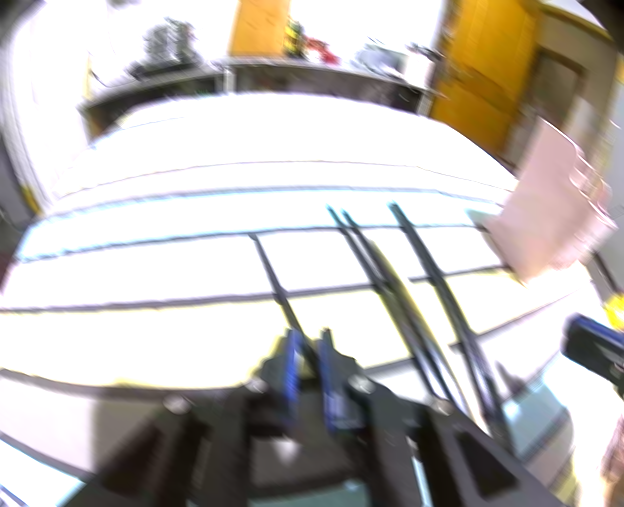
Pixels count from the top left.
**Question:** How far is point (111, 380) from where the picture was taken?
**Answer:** approx. 90mm

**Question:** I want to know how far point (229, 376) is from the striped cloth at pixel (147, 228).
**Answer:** approx. 126mm

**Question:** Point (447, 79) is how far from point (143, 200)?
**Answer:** approx. 1615mm

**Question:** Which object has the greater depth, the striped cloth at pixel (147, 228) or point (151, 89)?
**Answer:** point (151, 89)

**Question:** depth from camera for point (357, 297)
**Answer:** approx. 149mm

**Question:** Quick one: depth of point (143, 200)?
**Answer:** approx. 182mm

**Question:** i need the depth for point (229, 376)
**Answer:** approx. 108mm

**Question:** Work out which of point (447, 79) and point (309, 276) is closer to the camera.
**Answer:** point (309, 276)

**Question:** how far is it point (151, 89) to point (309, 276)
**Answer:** approx. 1320mm

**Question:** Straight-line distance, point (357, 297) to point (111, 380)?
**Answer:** approx. 150mm

